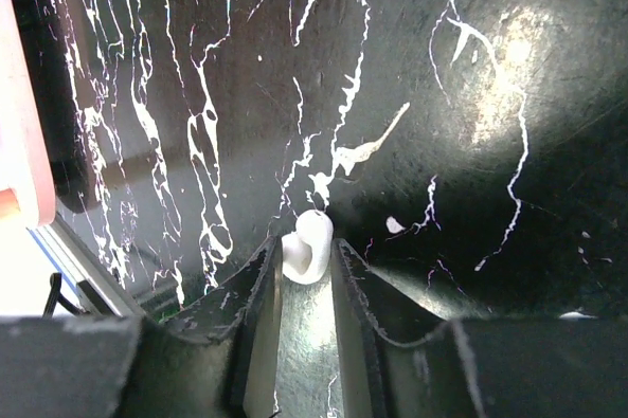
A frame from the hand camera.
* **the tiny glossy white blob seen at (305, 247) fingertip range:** 5 mm
